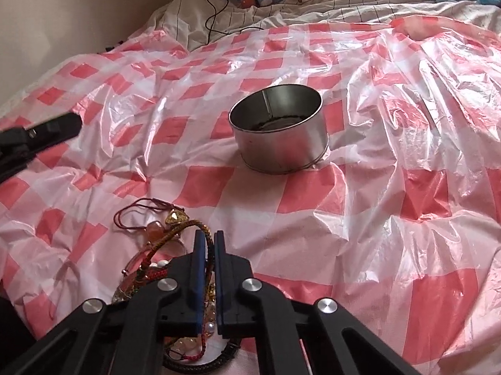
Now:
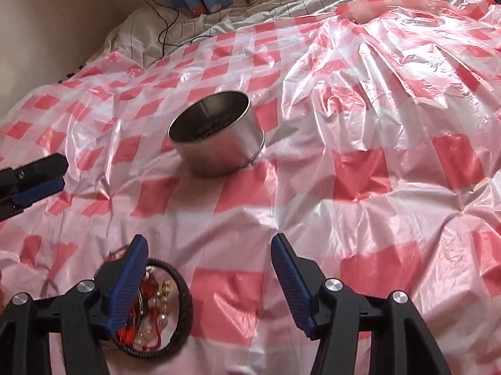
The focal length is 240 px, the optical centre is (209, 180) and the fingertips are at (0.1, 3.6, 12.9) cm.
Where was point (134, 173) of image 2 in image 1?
[177, 157]
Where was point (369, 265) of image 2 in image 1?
[436, 288]
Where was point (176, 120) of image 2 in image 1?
[237, 105]
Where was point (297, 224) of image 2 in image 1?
[369, 238]
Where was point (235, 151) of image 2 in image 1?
[301, 148]
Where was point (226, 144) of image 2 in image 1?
[294, 139]
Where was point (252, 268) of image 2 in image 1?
[319, 280]
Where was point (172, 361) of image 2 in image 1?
out of view
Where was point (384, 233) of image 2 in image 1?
[449, 258]
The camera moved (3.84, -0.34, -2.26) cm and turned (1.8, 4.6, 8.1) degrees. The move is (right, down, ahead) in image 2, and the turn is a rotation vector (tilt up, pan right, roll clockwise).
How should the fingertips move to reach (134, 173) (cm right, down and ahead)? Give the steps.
Match in image 1: (177, 157)
Lens distortion: too large to triangulate
Depth ≈ 33.1 cm
Right of the camera ≈ -10.8 cm
Down from the camera ≈ -1.0 cm
Offset = (right, down, depth) - fingertips = (-10.8, -1.0, 33.1) - (0.1, 3.6, 12.9) = (-10.9, -4.6, 20.2) cm
Would closing now pinch that exact spot? no
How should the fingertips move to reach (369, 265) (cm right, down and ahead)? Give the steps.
Match in image 1: (436, 288)
Lens distortion: too large to triangulate
Depth ≈ 11.1 cm
Right of the camera ≈ 9.3 cm
Down from the camera ≈ 5.0 cm
Offset = (right, down, depth) - fingertips = (9.3, 5.0, 11.1) - (0.1, 3.6, 12.9) = (9.2, 1.4, -1.8) cm
Would closing now pinch that exact spot? no
